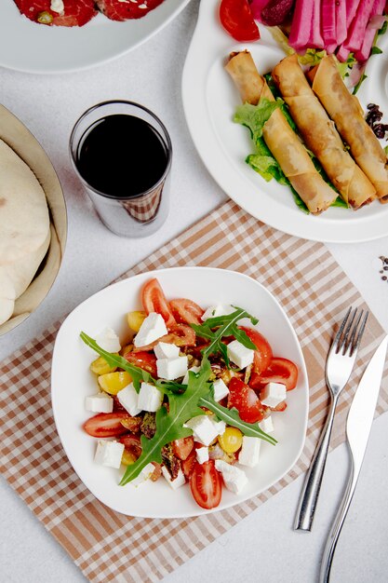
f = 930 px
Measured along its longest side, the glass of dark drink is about 109 millimetres.
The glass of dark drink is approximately 75 millimetres in width.
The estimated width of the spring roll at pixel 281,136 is 25 millimetres.
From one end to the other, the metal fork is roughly 195 millimetres.
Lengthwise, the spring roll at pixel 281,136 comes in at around 153 millimetres.
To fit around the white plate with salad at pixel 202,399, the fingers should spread 204 millimetres.
